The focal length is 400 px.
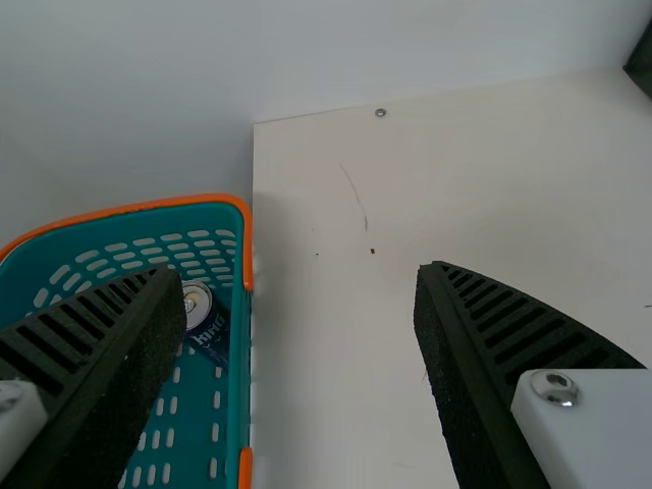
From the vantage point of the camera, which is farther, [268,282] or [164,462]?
[164,462]

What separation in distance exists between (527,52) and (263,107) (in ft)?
1.09

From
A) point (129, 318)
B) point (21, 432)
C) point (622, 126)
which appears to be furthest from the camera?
point (622, 126)

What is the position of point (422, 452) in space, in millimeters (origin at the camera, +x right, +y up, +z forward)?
(76, -170, 313)

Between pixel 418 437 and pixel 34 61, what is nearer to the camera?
pixel 418 437

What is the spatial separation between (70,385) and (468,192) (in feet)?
1.39

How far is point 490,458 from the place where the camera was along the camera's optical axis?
65mm

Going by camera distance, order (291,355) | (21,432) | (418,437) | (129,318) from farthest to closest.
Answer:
(291,355) > (418,437) > (129,318) > (21,432)

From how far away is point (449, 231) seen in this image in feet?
1.35

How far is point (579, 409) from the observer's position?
0.06 metres

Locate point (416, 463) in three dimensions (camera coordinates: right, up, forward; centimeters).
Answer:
(7.1, -17.6, 31.0)

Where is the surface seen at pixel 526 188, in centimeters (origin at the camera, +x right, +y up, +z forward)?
(21.6, 5.3, 42.7)

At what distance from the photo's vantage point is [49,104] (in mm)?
480

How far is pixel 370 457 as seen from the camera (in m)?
0.32

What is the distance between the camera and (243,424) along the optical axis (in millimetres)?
295

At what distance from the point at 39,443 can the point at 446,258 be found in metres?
0.38

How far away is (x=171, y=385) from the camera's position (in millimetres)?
508

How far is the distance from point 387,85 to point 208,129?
0.800 ft

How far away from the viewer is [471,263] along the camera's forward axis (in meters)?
0.39

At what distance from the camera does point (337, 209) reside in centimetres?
44.5

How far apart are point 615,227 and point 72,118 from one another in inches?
25.01

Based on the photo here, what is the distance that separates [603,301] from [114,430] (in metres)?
0.40
